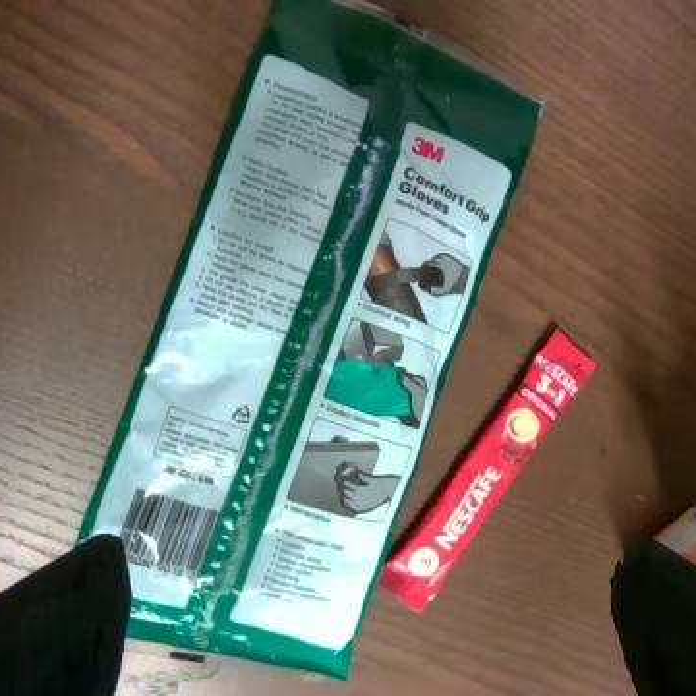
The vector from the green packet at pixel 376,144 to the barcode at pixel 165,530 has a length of 7.6 inches.
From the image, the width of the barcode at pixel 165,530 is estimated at 1.4 inches.
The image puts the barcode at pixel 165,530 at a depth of 10.5 inches.
